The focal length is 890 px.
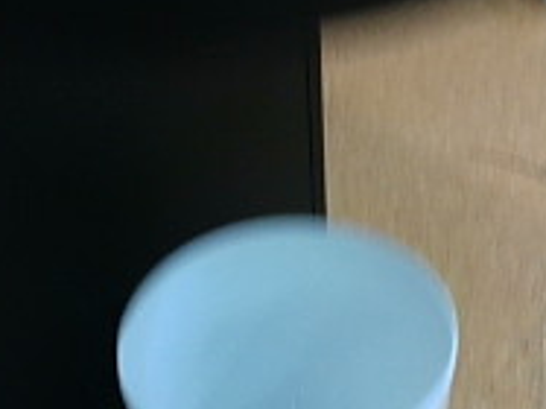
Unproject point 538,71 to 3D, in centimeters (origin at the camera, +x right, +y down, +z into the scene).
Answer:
(15.1, -7.5, 50.9)

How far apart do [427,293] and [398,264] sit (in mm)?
12

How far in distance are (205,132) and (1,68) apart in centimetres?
5.7

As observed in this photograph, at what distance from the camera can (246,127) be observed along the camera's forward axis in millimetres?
239

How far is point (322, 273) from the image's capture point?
22.2cm

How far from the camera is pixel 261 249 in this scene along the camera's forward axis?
220mm

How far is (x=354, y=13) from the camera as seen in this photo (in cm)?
10.2

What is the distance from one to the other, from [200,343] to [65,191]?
0.050 metres

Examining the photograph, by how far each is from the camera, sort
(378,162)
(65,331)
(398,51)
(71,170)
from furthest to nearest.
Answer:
(398,51), (378,162), (65,331), (71,170)

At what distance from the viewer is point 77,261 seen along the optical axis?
225 mm

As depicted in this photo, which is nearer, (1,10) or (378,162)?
(1,10)

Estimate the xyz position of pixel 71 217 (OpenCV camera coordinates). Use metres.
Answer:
(-0.049, 0.003, 0.218)

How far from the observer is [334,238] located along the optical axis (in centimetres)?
21.8

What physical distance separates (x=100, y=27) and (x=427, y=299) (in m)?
0.120

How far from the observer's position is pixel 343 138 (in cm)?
46.3

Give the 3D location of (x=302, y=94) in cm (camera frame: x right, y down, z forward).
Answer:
(0.8, -3.0, 24.5)

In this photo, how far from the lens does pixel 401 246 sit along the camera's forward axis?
38.9 cm

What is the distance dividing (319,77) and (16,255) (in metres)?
0.094

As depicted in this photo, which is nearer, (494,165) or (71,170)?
(71,170)

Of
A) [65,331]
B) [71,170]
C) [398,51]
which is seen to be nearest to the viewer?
[71,170]

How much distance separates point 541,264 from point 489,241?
26 millimetres

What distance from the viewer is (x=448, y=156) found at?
17.46 inches

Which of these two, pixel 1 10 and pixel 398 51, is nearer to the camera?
pixel 1 10
